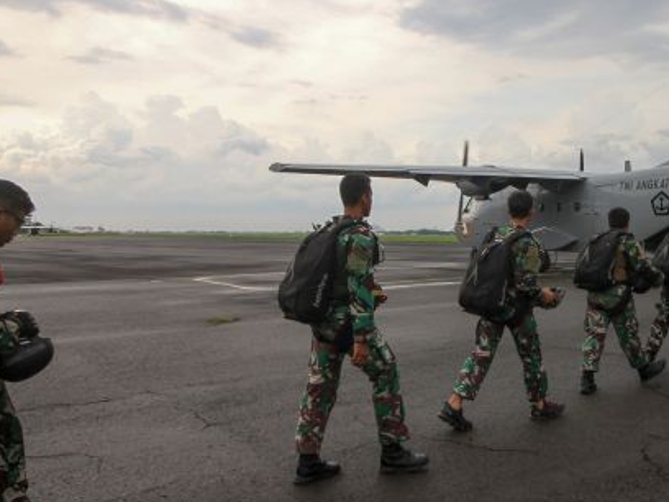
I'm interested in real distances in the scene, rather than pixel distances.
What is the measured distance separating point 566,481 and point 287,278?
7.44ft

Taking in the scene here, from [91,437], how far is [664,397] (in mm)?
5258

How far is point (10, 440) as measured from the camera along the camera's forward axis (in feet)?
10.8

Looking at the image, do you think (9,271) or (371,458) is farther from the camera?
(9,271)

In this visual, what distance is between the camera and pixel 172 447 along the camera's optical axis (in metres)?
4.75

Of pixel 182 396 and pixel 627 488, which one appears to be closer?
pixel 627 488

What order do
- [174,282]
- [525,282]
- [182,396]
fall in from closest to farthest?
[525,282] → [182,396] → [174,282]

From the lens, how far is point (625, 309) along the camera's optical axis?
6.05m

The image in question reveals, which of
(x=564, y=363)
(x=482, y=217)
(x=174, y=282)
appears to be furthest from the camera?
(x=482, y=217)

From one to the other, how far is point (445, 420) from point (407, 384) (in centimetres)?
143

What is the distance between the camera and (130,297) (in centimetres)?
1400

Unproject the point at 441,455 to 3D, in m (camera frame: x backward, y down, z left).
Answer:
(-4.47, 1.51, -0.80)

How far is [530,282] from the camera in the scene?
16.3ft

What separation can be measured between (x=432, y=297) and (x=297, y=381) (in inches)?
292

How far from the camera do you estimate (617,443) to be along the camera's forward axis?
460cm

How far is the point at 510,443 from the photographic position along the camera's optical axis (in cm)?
466

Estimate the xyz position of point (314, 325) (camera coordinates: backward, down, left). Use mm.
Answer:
(-4073, 501, 131)

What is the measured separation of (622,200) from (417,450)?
15.9 meters

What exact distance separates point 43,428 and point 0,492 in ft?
6.95

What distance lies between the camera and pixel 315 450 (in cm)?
404

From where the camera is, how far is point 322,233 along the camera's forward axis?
4.05m

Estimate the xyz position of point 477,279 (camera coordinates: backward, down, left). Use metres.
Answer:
(-4.92, 0.24, -1.18)
